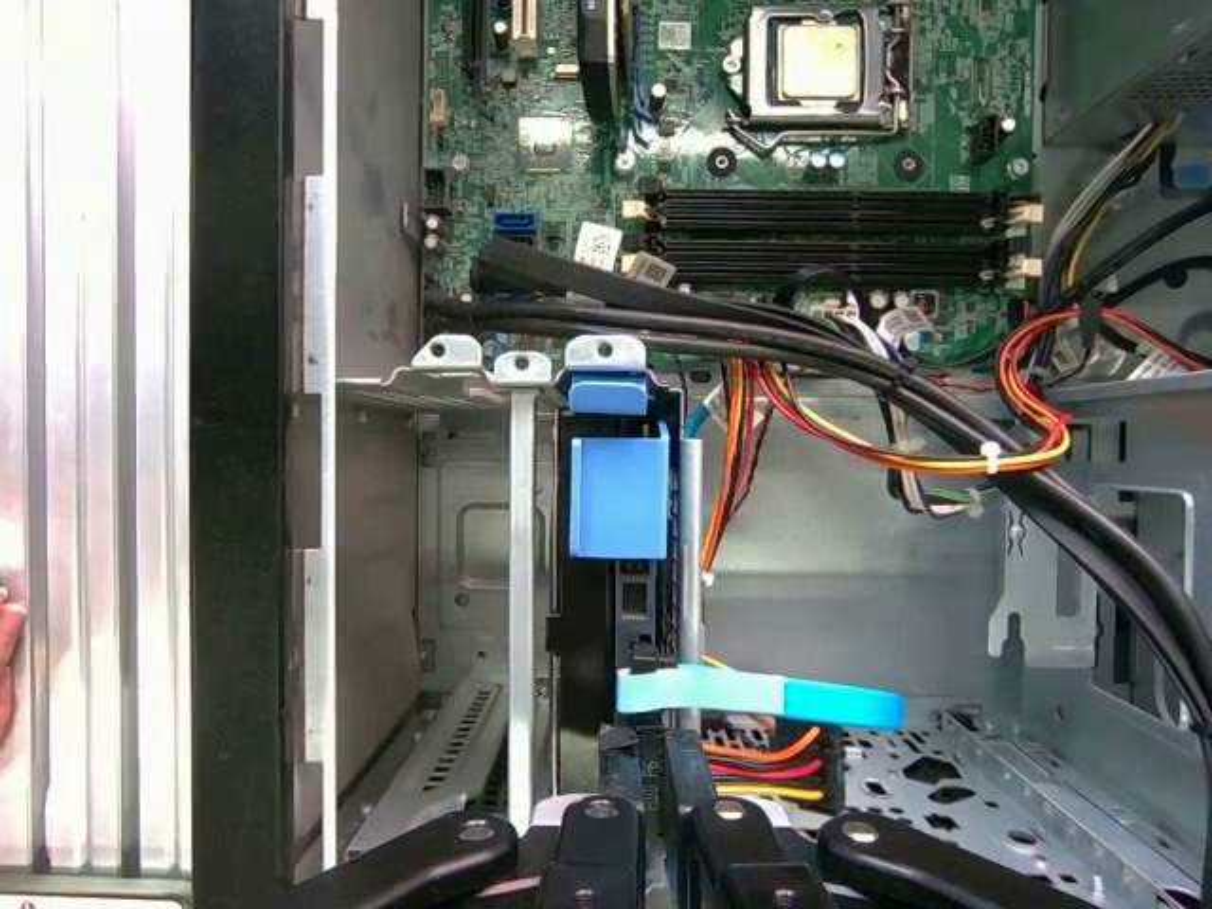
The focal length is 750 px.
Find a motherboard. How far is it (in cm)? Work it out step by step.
Position in the image: (705, 146)
Edges: (427, 181), (1033, 181)
Span in pixels = 1033 - 427 = 606 px
Physical span ≈ 24.4 cm
Distance = focal length * physical span / span in pixels = 750 * 24.4 / 606 = 30.2 cm
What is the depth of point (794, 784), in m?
0.173
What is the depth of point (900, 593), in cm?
31.8
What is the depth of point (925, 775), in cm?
26.7
